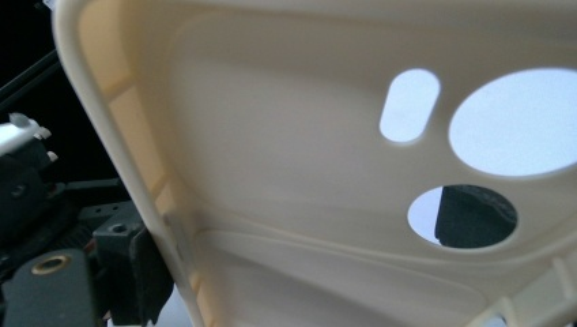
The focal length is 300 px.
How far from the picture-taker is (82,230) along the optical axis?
17.8 centimetres

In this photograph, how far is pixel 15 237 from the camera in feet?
0.542

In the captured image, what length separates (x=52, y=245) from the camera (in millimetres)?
172

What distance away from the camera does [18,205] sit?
16.7 centimetres
